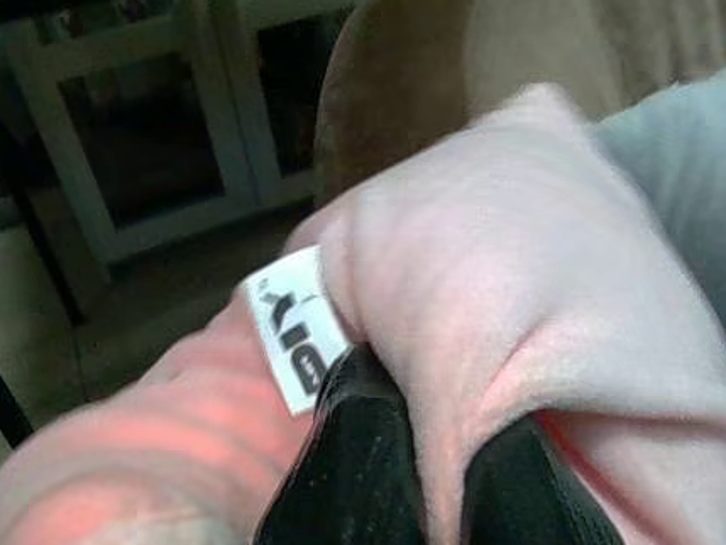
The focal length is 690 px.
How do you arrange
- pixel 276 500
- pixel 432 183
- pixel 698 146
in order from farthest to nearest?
pixel 698 146 > pixel 432 183 > pixel 276 500

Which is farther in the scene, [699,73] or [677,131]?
[699,73]

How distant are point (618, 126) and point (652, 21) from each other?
175mm

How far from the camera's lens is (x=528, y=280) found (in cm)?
8.8

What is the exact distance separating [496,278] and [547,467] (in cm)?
2.8

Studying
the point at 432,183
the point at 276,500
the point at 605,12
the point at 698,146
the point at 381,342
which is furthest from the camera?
the point at 605,12

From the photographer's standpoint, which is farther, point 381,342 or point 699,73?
point 699,73

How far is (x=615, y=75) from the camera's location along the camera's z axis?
1.750ft

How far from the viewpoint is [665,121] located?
41.9cm

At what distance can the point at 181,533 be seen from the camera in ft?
0.24

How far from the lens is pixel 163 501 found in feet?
0.25

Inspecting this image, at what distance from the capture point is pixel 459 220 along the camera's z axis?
0.335ft

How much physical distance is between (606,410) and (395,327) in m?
0.03

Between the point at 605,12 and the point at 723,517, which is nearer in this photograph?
the point at 723,517

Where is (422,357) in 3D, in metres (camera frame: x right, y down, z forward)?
(0.007, 0.010, 0.080)

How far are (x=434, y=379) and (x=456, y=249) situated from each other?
23 mm

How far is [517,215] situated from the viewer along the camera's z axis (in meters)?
0.11

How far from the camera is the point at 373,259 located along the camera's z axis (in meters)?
0.10

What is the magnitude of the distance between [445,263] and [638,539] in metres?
0.04

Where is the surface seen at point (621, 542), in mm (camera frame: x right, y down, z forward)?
(24, 25, 64)

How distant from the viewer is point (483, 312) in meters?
0.08

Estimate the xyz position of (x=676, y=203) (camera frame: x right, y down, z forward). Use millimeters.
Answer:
(172, -37, 388)
